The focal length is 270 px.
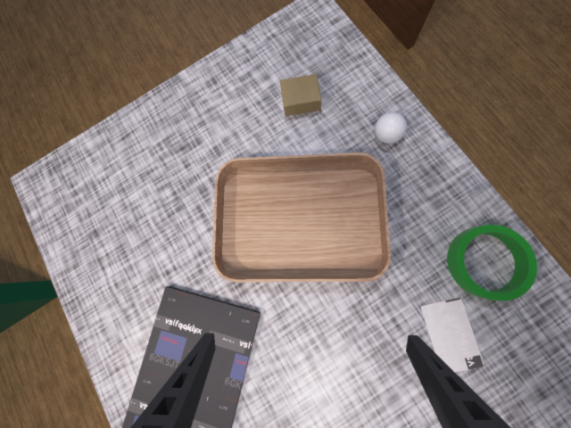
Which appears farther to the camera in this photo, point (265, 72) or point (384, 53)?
point (384, 53)

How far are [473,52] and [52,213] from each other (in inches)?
72.84

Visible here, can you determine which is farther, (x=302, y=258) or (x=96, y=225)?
(x=96, y=225)

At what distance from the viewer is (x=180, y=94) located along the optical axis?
18.02 inches

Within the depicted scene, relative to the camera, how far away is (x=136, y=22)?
163.4 cm

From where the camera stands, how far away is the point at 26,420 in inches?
50.23

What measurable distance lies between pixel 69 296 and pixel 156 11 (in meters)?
1.88

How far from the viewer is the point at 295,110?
41.7cm

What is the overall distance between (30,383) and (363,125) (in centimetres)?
187.7

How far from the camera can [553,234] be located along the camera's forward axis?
3.948 feet

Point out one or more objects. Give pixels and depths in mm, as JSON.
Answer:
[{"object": "tray", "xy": [301, 218], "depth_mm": 397}, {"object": "card", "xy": [452, 334], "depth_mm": 352}, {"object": "book", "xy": [179, 338], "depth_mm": 374}, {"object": "ball", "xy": [391, 127], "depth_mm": 370}, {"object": "block", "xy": [301, 94], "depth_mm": 405}]

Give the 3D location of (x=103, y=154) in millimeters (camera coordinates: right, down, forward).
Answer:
(-303, -99, 451)

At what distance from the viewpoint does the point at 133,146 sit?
448mm

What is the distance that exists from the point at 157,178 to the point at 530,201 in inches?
61.04

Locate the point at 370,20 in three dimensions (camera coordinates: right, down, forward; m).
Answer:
(0.467, -1.060, 1.484)

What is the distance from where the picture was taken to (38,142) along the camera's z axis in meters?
1.55

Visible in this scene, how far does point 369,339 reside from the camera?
36.2 centimetres

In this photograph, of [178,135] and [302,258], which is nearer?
[302,258]
